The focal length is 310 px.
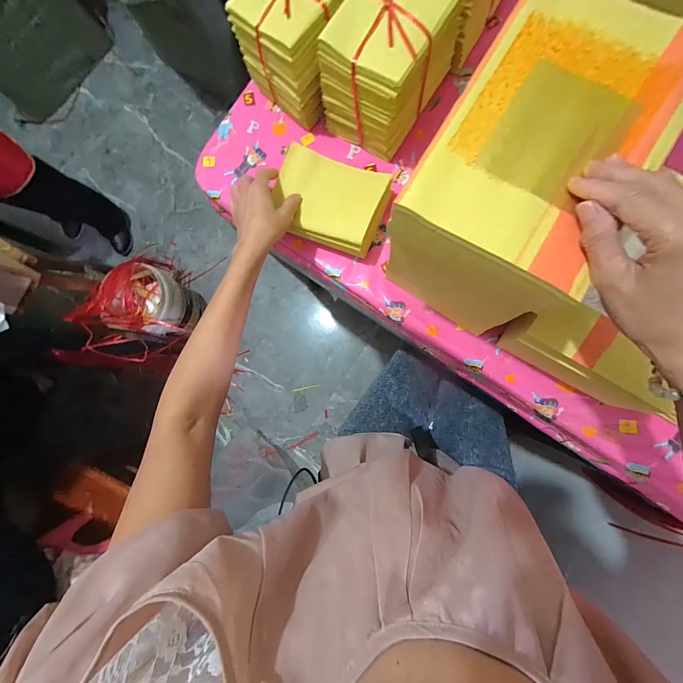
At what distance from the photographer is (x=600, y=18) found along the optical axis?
0.251 meters

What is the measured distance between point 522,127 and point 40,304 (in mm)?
1751

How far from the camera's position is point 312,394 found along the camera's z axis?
1.233 m

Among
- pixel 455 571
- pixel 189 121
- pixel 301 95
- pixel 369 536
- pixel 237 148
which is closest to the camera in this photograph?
pixel 455 571

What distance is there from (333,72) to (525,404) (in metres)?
0.516

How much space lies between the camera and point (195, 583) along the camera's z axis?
0.166m

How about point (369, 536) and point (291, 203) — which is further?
point (291, 203)

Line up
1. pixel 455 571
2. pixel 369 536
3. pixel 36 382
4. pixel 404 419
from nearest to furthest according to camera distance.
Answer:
pixel 455 571
pixel 369 536
pixel 404 419
pixel 36 382

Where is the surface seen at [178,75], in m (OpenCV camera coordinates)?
(-0.705, -1.154, 1.343)

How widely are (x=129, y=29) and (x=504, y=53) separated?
1960mm

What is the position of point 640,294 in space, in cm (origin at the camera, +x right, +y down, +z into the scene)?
(20.0, -3.2, 20.8)

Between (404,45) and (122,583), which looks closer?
(122,583)

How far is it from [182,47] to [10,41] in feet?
2.149

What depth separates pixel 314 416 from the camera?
4.010ft

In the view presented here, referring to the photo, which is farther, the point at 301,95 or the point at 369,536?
the point at 301,95

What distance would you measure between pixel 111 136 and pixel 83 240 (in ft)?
1.549

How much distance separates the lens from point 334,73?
0.403 meters

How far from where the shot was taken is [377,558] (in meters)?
0.209

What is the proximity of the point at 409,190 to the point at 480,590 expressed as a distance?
28.5 cm

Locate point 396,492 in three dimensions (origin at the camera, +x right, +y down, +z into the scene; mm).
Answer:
(48, 131, 268)

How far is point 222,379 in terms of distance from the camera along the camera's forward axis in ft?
1.181

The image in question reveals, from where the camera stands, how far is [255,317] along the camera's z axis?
1.269 m

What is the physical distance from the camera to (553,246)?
23.5cm
